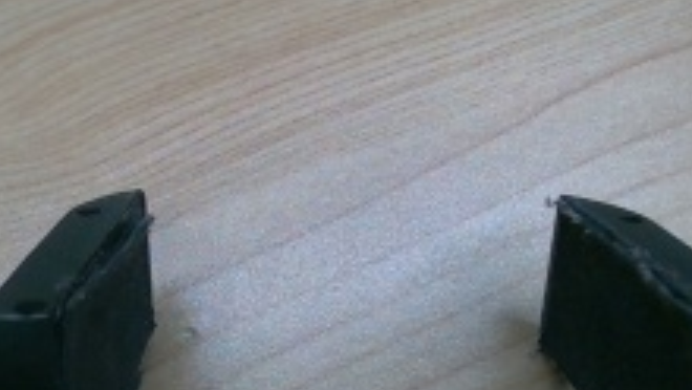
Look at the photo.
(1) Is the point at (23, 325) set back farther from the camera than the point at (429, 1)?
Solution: No.
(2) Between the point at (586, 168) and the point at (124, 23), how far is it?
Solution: 9.4 cm.
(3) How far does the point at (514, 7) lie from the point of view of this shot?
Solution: 14.6 cm.
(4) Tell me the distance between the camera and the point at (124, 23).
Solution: 13.6 cm.
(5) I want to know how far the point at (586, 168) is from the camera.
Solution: 12.7 cm.
